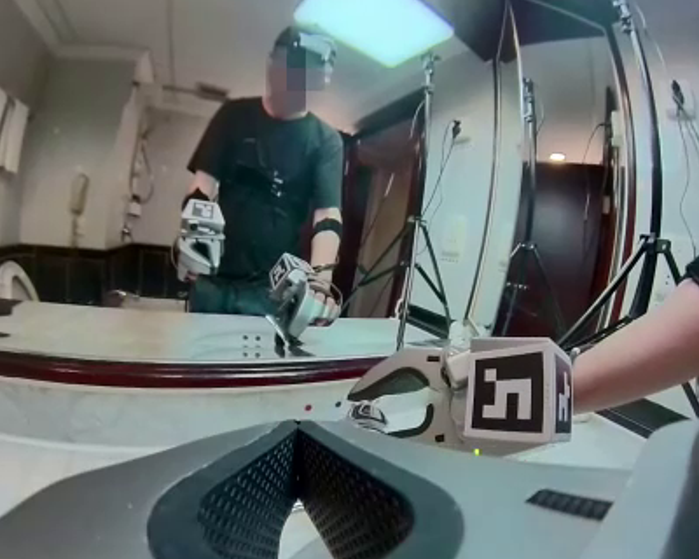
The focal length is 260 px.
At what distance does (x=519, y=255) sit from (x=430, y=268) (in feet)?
1.086

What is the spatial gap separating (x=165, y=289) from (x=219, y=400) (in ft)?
7.310

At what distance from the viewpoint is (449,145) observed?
1099 millimetres

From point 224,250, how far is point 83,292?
4.012 ft

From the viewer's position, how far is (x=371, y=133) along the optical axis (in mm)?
2000

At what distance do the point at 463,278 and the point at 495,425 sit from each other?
0.958 meters

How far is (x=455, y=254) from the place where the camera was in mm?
1074

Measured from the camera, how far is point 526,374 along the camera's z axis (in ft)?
0.513

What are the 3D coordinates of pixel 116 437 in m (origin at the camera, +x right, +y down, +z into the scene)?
(-0.282, 0.202, 0.216)

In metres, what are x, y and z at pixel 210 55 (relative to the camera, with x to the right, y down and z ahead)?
(-0.800, -1.453, 1.229)

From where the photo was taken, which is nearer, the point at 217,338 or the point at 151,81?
the point at 217,338

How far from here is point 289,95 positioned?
0.766 metres

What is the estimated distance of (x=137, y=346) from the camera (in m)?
0.494

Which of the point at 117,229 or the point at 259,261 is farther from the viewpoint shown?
the point at 117,229

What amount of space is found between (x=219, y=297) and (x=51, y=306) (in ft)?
1.934

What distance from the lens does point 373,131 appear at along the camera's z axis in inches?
78.14

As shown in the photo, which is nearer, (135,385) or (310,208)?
(135,385)

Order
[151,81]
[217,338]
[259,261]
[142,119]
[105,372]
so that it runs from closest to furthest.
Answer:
[105,372] < [217,338] < [259,261] < [151,81] < [142,119]

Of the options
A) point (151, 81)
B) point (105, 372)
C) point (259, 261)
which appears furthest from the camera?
point (151, 81)

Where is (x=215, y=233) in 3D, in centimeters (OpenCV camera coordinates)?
(-29.0, -10.6, 52.5)

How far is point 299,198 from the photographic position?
0.898 m

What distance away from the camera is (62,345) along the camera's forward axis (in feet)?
1.224

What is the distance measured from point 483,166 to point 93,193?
6.492 ft
